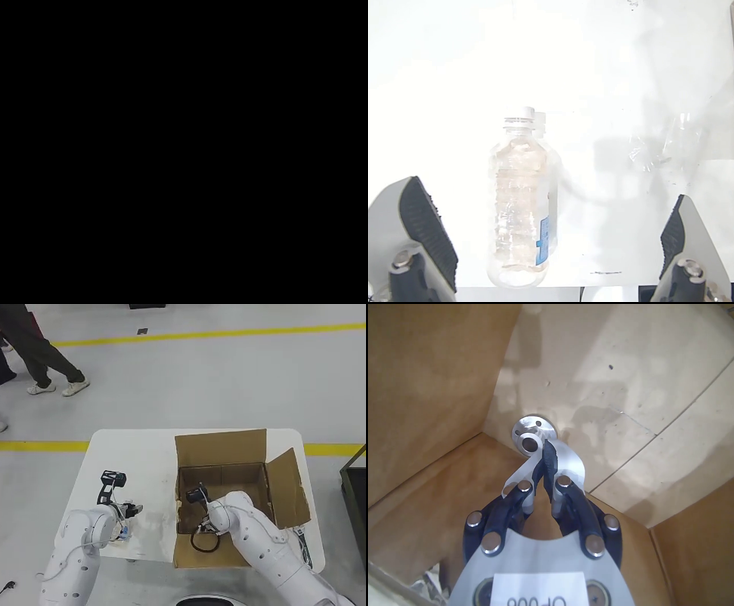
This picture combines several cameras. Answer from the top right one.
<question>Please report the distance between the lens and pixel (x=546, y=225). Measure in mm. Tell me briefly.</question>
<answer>Somewhere near 247 millimetres.</answer>
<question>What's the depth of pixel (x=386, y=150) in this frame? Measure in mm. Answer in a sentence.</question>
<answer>It's 309 millimetres away.</answer>
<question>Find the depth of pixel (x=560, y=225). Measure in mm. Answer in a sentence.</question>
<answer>I'd estimate 288 millimetres.</answer>
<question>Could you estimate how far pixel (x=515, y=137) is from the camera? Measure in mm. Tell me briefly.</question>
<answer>Approximately 240 millimetres.</answer>
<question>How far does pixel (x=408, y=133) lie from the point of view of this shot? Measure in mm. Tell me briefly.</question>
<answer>Roughly 304 millimetres.</answer>
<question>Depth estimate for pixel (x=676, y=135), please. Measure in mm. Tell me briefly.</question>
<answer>Approximately 267 millimetres.</answer>
